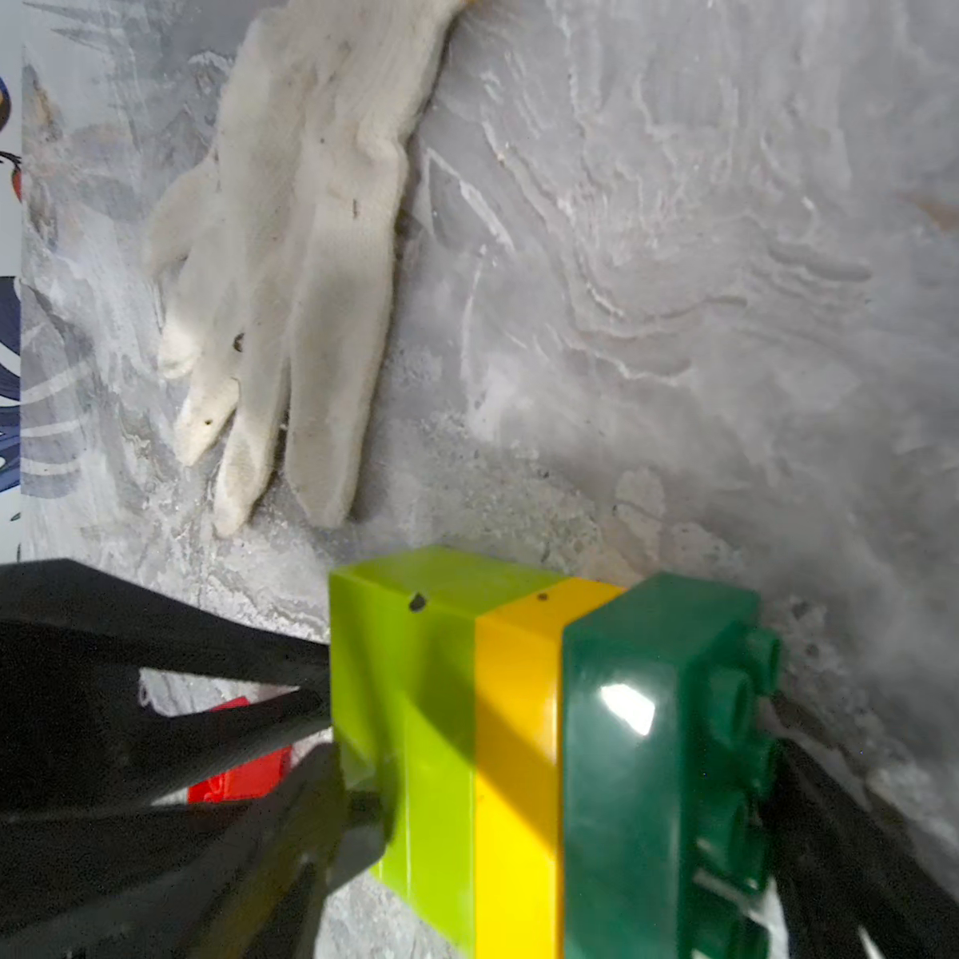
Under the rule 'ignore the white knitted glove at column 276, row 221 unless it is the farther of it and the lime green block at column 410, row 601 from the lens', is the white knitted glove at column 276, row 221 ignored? no
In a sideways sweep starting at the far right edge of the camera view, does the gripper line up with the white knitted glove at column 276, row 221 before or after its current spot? after
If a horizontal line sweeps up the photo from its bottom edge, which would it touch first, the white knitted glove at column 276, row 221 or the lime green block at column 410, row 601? the lime green block
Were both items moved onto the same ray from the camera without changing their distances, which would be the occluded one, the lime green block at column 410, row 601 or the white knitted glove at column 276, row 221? the white knitted glove
